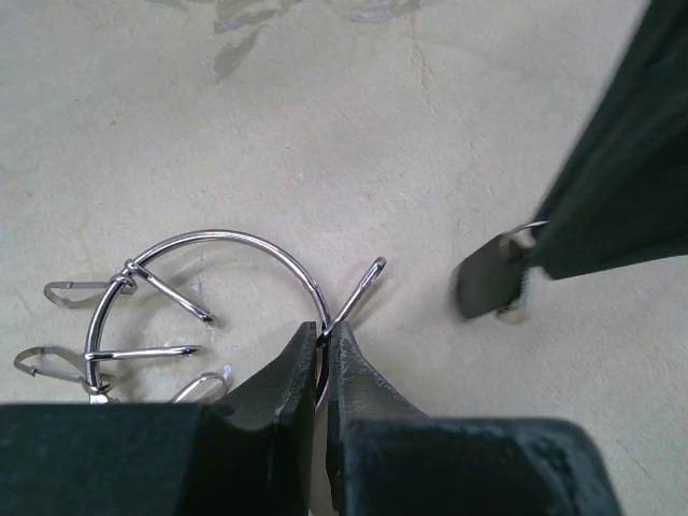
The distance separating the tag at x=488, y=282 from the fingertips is 5.8 cm.
